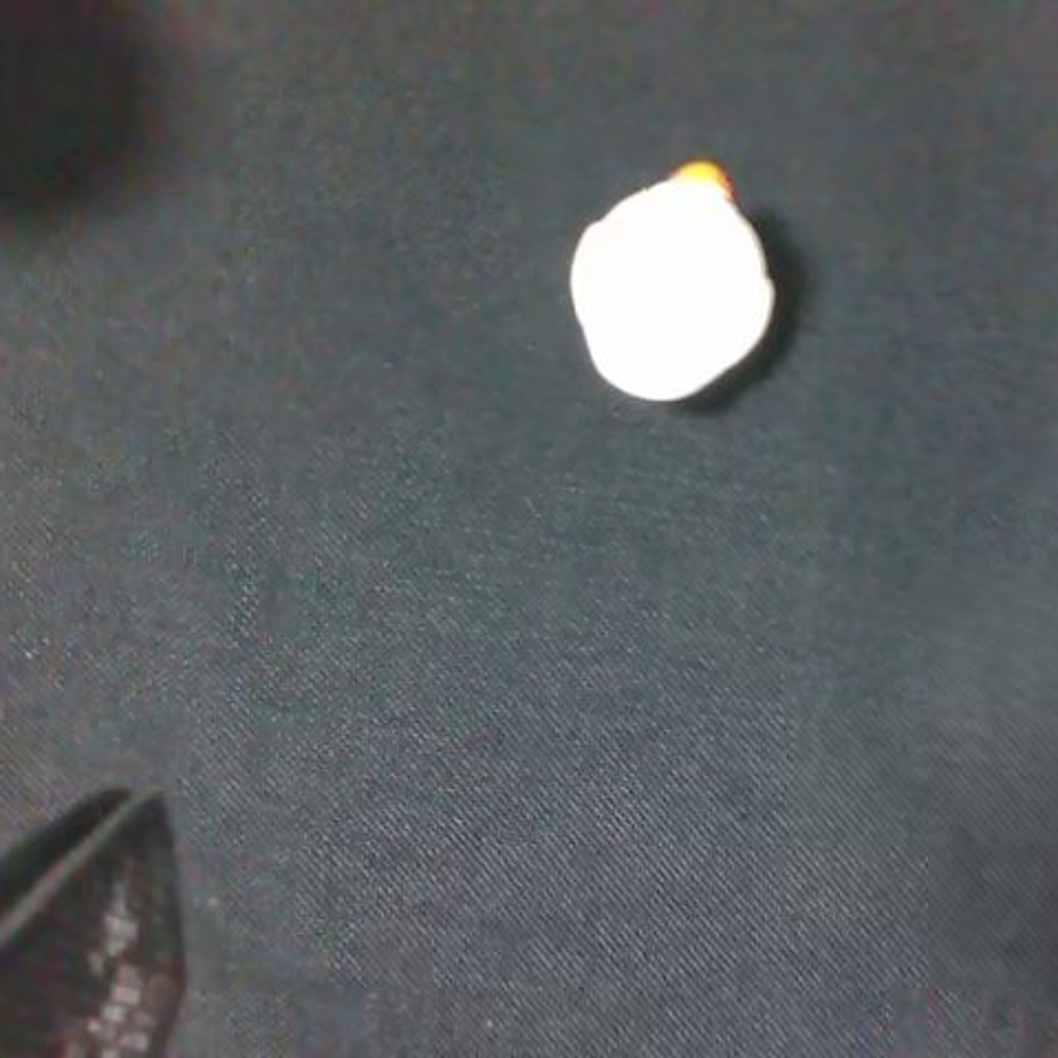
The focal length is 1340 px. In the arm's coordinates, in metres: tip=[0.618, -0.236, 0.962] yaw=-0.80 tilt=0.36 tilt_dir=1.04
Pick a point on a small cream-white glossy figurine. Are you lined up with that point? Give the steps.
Small cream-white glossy figurine: pixel (673, 292)
Going straight down, the gripper lands at: (717, 607)
Offset right in the picture ≈ -0.010 m
Offset up in the picture ≈ 0.077 m
Picture right, in the arm's axes = (cos(yaw), sin(yaw)) = (cos(-0.80), sin(-0.80)) = (0.697, -0.717)
Picture up, in the arm's axes = (-sin(yaw), cos(yaw)) = (0.717, 0.697)
Move = offset right * picture right + offset up * picture up = -0.010 * (0.697, -0.717) + 0.077 * (0.717, 0.697) = (0.048, 0.061) m
Goal = tip + move = (0.618, -0.236) + (0.048, 0.061) = (0.666, -0.175) m
Length of the move = sqrt(0.048^2 + 0.061^2) = 0.078 m
Lined up (within 0.02 m)? 0.078 >= 0.02, so no
